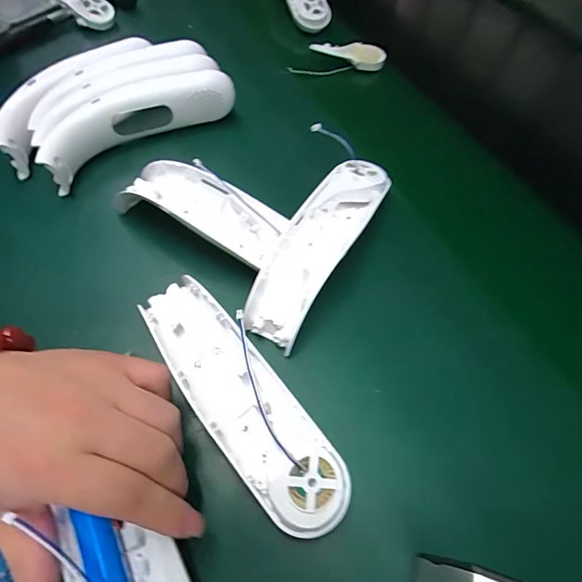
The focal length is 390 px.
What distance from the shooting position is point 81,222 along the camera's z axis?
0.366m

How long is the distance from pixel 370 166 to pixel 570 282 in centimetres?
53.5

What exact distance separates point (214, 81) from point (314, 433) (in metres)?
0.344

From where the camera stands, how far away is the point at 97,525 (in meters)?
0.202

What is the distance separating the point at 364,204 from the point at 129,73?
0.874 ft

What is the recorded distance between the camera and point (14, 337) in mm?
227

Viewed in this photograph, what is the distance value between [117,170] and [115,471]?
1.021 feet

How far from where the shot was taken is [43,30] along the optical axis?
50.0 centimetres

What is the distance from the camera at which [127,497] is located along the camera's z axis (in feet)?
0.594

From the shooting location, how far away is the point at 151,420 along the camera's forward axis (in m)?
0.205

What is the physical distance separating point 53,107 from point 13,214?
0.107 m

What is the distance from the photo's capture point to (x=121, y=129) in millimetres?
382

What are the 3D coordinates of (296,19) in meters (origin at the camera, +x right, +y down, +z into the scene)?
(0.008, -0.373, 0.532)

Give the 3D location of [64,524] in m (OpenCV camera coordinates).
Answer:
(-0.115, 0.118, 0.196)

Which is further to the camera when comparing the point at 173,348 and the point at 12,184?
the point at 12,184

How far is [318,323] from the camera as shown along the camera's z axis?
29.5 centimetres

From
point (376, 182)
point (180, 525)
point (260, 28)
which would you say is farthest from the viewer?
point (260, 28)

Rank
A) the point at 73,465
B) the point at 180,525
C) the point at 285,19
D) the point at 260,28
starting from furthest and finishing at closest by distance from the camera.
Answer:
the point at 260,28, the point at 285,19, the point at 180,525, the point at 73,465

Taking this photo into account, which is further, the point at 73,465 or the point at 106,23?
the point at 106,23

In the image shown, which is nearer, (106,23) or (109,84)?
(109,84)

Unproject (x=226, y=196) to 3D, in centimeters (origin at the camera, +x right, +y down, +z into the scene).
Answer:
(-5.4, -7.9, 32.2)

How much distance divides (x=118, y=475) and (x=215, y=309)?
0.109 metres

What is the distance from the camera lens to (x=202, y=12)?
0.640 m
